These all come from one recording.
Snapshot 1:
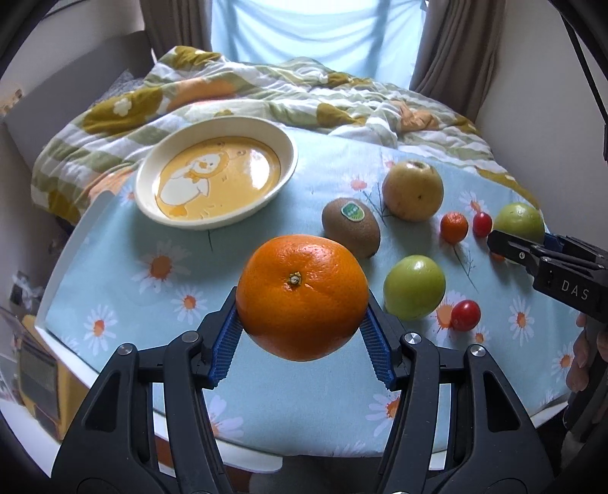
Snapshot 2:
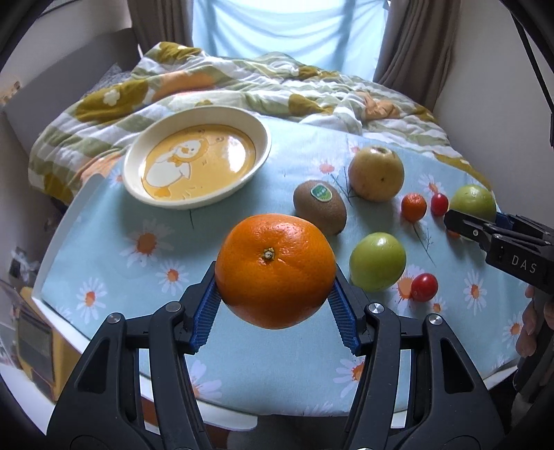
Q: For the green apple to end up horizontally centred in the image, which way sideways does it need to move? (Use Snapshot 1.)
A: left
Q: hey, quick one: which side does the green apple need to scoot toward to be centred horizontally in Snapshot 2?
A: left
